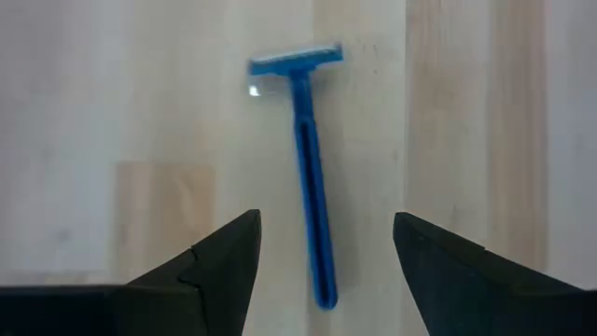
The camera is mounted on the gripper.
<question>Move the end effector until it points at the blue razor at (308, 168) — how far in each direction, sideways and vertical?</question>
<answer>left by 0.7 centimetres, up by 0.9 centimetres</answer>
